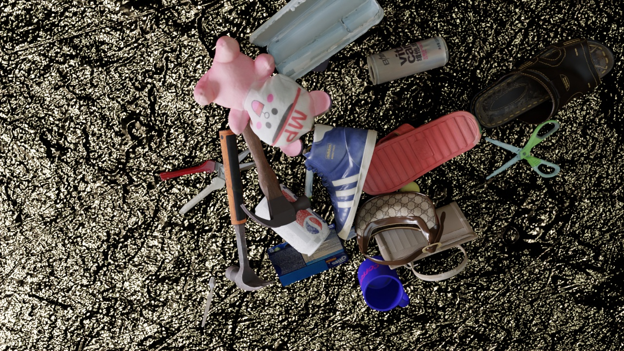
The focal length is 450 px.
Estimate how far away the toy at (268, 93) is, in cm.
75.1
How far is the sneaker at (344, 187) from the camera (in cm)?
83.3
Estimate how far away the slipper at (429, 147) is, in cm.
84.6
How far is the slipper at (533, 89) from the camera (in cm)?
81.1
